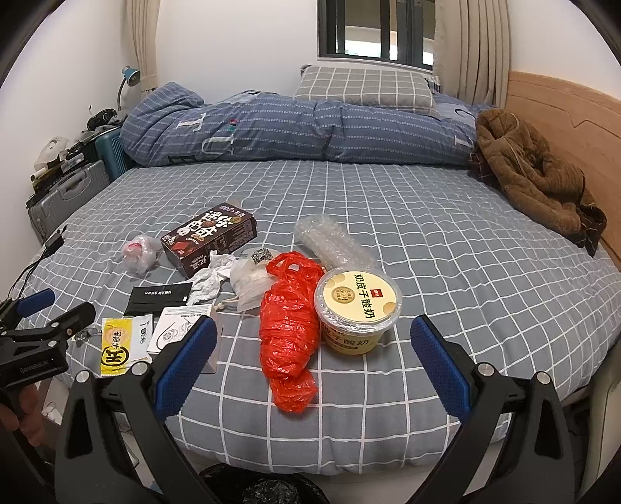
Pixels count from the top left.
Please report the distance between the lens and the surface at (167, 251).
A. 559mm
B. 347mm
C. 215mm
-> B. 347mm
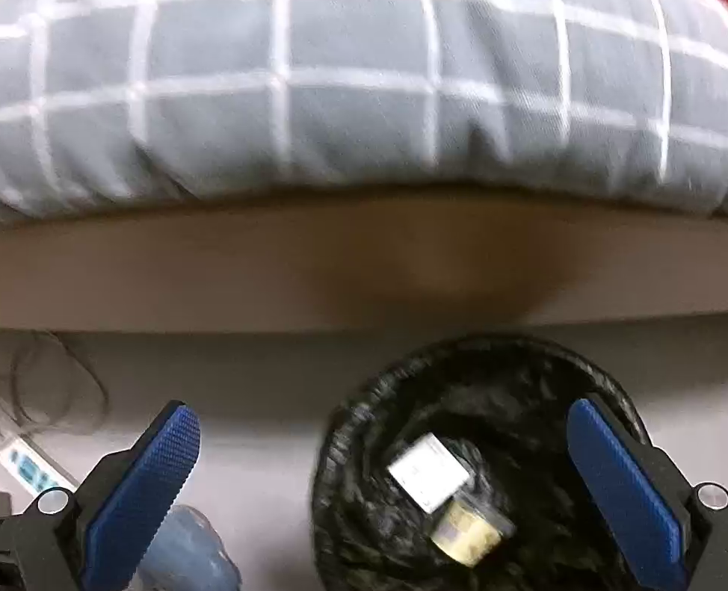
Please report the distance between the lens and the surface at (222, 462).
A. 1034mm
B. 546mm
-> B. 546mm
